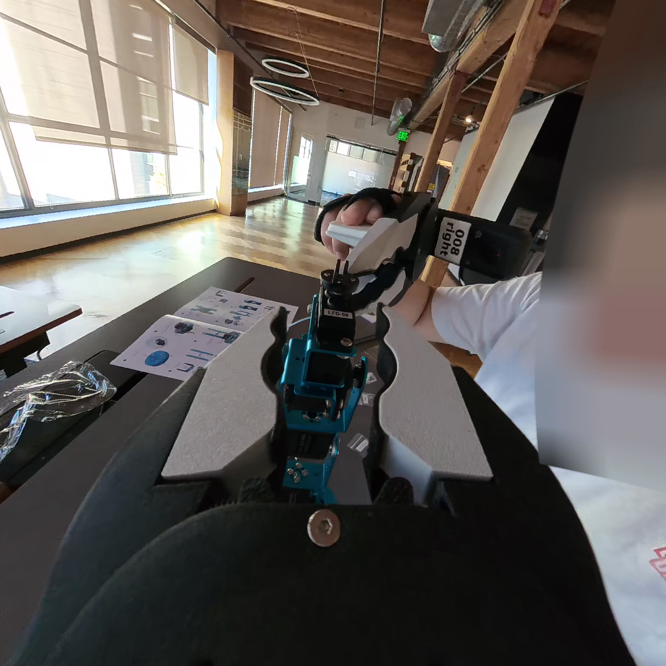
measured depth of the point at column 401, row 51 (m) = 4.70
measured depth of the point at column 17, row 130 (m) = 2.79
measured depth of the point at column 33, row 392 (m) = 0.44
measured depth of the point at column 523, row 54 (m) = 2.06
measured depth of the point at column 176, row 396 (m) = 0.08
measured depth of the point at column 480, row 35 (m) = 2.95
